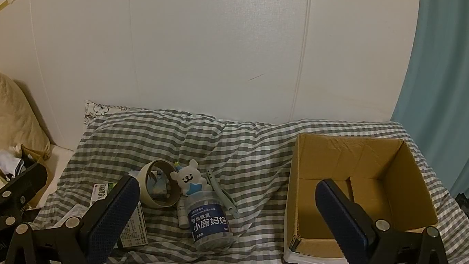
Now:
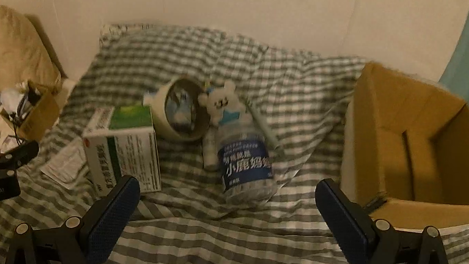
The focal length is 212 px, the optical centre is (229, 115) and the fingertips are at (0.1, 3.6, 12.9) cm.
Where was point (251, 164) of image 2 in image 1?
[211, 222]
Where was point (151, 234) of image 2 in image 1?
out of view
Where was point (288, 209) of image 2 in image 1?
[245, 252]
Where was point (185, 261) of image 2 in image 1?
out of view
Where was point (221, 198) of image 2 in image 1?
[193, 248]
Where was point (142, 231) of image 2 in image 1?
out of view
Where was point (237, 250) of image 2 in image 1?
out of view
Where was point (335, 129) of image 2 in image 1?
[282, 187]
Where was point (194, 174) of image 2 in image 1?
[171, 231]
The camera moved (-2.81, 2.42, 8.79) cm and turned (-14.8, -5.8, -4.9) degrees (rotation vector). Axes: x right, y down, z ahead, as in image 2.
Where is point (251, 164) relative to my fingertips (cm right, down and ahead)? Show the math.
In image 1: (211, 222)
Lens distortion: too large to triangulate
Depth ≈ 20.7 cm
Right of the camera = (x - centre x) × depth / focal length = (251 - 229) × 20.7 / 212 = 2.1 cm
Down from the camera = (y - centre y) × depth / focal length = (164 - 115) × 20.7 / 212 = 4.8 cm
From the fingertips = (right, down, depth) - fingertips = (2.1, 4.8, 20.7) - (0.1, 3.6, 12.9) = (2.0, 1.2, 7.8) cm
Between the fingers? no
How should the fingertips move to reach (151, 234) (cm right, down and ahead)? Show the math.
In image 1: out of view, so can't triangulate
Depth ≈ 15.7 cm
Right of the camera ≈ -6.9 cm
Down from the camera ≈ 10.5 cm
From the fingertips = (right, down, depth) - fingertips = (-6.9, 10.5, 15.7) - (0.1, 3.6, 12.9) = (-7.0, 6.9, 2.8) cm
Between the fingers? no
